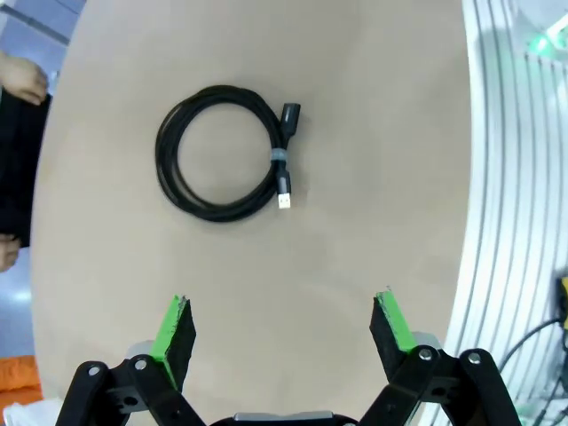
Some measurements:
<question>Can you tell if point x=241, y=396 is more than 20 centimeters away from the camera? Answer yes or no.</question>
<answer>Yes</answer>
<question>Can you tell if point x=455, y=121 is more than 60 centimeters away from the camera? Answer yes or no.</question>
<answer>No</answer>
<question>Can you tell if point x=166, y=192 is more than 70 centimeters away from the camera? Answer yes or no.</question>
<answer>No</answer>
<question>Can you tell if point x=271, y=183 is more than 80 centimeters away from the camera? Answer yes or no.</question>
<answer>No</answer>
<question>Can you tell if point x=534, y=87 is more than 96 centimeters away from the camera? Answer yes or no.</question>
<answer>No</answer>
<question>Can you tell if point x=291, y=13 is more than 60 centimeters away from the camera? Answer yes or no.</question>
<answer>No</answer>
